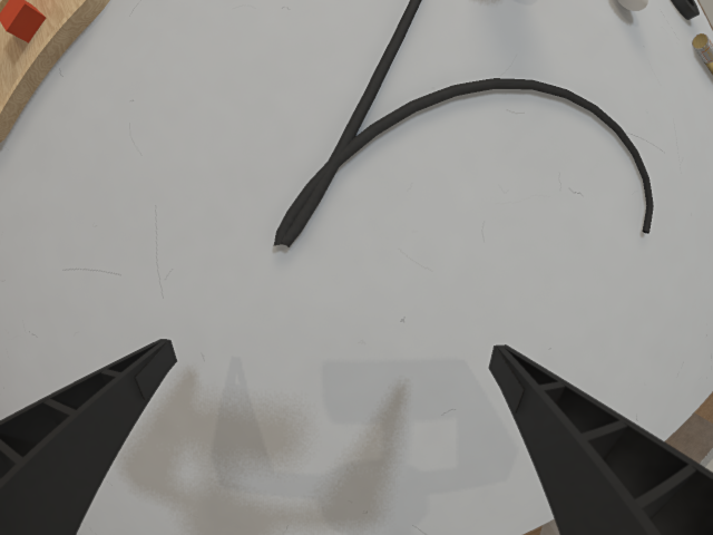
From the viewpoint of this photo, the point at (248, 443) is 142 mm away.
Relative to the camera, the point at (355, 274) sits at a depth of 133 mm.
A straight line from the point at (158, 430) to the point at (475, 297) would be 191 mm long.
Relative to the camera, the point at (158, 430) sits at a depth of 139 mm.
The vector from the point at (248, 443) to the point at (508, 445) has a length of 151 mm.
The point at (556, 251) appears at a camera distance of 136 mm.
